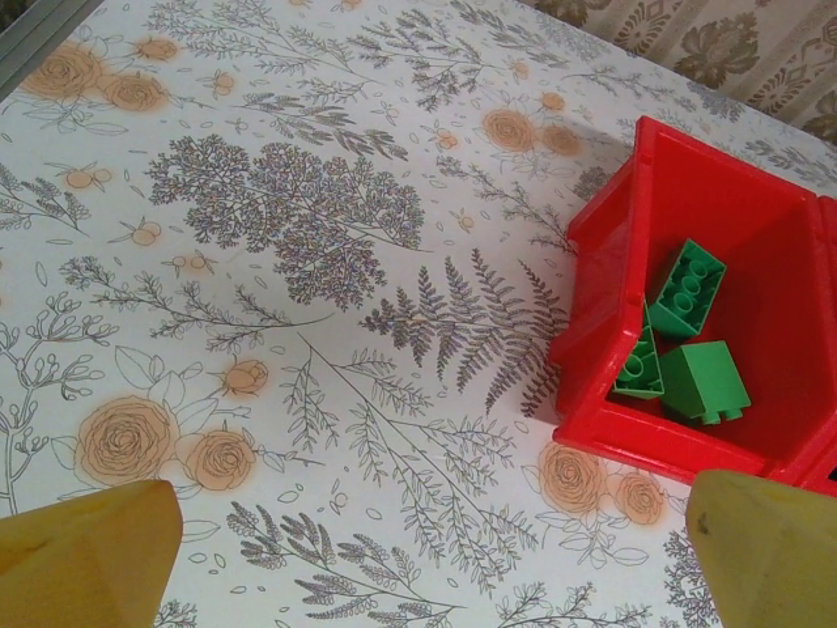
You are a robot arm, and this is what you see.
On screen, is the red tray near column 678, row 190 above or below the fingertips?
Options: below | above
above
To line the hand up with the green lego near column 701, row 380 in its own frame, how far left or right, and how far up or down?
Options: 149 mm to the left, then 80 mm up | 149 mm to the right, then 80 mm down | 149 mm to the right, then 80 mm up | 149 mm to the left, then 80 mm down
149 mm to the right, then 80 mm down
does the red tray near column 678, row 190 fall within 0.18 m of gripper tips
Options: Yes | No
No
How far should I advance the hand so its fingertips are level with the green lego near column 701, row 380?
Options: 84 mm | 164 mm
164 mm
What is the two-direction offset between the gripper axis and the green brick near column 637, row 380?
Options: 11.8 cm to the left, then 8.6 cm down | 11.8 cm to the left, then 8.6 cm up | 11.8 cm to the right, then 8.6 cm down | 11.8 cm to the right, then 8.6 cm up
11.8 cm to the right, then 8.6 cm down
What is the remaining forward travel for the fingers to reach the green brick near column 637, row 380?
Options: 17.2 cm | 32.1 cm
17.2 cm
